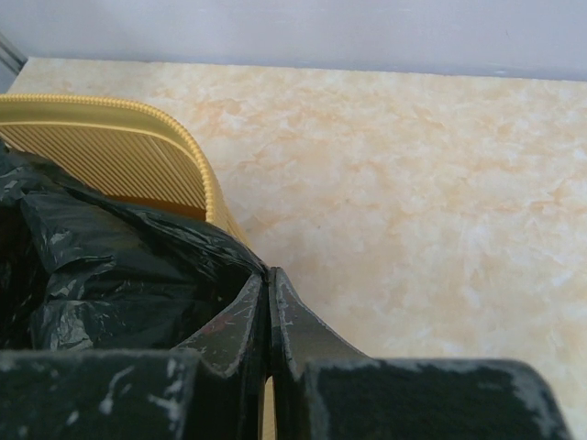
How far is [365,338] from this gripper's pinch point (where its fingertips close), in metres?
0.295

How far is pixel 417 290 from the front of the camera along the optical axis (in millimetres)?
422

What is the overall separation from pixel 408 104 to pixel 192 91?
324 millimetres

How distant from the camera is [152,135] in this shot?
222mm

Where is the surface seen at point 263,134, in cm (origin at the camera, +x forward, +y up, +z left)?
(54.9, 11.9, 4.2)

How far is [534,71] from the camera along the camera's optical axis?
19.71 inches

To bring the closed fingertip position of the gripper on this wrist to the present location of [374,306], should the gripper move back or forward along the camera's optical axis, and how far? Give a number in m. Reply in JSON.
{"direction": "forward", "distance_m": 0.276}

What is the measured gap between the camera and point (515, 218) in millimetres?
434

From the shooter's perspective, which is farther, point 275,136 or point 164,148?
point 275,136

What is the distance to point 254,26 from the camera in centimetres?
55.2

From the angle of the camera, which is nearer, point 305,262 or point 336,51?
point 305,262

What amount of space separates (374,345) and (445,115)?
29.7cm

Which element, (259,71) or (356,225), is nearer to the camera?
(356,225)

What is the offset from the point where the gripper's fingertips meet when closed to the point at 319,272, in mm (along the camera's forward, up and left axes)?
(303, -38, -38)

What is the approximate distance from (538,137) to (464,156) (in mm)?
85

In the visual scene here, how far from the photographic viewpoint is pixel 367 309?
42.5cm

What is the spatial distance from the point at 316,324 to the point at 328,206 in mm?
395

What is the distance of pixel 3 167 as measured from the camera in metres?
0.181

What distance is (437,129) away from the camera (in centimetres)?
49.9

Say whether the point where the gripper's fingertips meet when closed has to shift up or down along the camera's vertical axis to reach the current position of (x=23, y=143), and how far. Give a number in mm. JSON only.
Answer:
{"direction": "up", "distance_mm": 68}

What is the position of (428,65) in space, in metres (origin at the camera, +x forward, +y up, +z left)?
(0.535, 0.206, -0.180)

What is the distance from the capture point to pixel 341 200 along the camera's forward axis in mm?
484

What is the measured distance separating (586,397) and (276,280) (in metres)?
0.377

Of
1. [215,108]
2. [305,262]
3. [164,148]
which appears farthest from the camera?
[215,108]

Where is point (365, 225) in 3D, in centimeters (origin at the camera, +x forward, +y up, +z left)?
(46.4, -0.7, -8.3)

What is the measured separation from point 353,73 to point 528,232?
30.7cm

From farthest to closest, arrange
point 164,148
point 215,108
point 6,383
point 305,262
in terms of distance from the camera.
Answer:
point 215,108 → point 305,262 → point 164,148 → point 6,383
